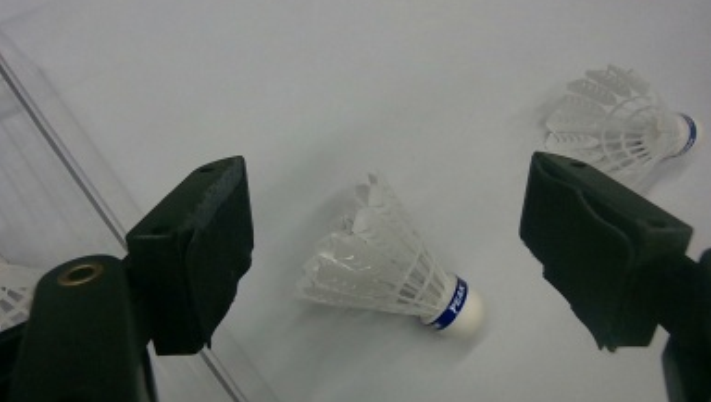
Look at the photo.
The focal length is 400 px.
Operator: Identify whichever of pixel (99, 117) and pixel (598, 2) lies farther from the camera.
Robot: Pixel (598, 2)
Operator: Taking pixel (660, 297) as the closer one, how much farther is pixel (265, 134)? Give it in mm.
Robot: 152 millimetres
Operator: Tell me the distance from the viewpoint to pixel (484, 347). Give it in mm.
Robot: 188 millimetres
Operator: What depth would a depth sensor at the camera report for pixel (702, 321)? Give it in mm.
Robot: 64 millimetres
Operator: I want to know how far pixel (702, 321) is from pixel (660, 297). Give it in mm.
Robot: 9 millimetres
Operator: Pixel (660, 291) is how far from the camera? Give it in mm.
Robot: 73 millimetres
